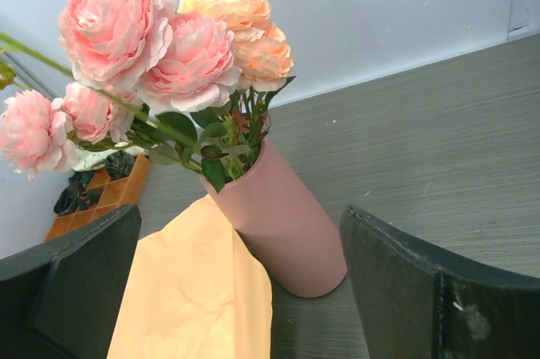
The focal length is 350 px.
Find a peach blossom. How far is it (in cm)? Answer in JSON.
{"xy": [34, 143], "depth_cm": 24.6}
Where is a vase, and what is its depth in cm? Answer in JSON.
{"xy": [270, 207], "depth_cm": 38.5}
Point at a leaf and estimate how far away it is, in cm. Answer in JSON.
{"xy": [213, 171], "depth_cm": 34.9}
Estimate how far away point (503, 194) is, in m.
0.489
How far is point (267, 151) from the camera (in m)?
0.373
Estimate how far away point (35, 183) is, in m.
0.951
